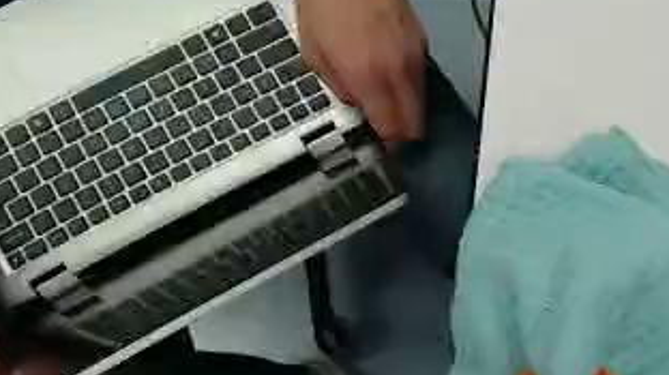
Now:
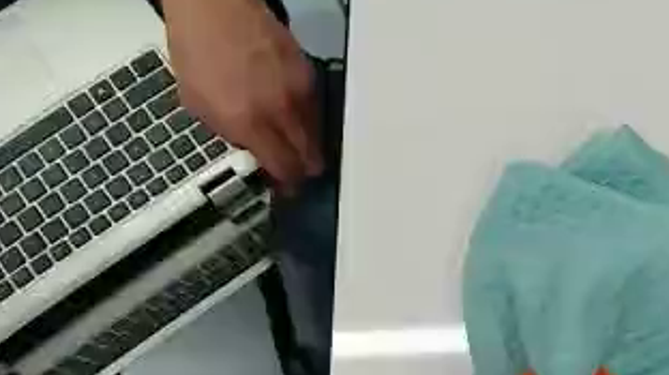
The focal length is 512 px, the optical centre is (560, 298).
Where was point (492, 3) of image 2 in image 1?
out of view
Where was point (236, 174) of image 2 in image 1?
[337, 129]
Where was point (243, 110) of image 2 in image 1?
[363, 63]
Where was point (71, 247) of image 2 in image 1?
[171, 181]
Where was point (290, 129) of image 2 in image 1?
[400, 89]
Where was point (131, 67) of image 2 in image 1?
[247, 15]
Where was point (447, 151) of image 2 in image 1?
[588, 116]
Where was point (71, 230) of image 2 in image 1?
[172, 164]
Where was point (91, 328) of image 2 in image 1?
[179, 263]
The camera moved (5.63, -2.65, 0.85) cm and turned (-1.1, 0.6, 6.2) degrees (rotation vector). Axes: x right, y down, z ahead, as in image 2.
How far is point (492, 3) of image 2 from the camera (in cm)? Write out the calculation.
Same point in image 1: out of view, so can't triangulate
Depth ≈ 27.1 cm
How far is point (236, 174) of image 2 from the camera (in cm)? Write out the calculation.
Same point in image 1: (337, 129)
Lens distortion: small
Corrected for the turn = (337, 129) rotated by (1.1, -0.6, -6.2) degrees = (312, 143)
Disparity in x = 312 − 236 = 76 px
Pixels from centre = 312 − 560 = -248 px
Depth = (focal length × move right − pixels from centre × move ahead) ÷ disparity = (512 × 5.63 − (-248) × 0.85) ÷ 76 = (2882.56 − (-210.8)) ÷ 76 = 3093.36 ÷ 76 = 40.7 cm
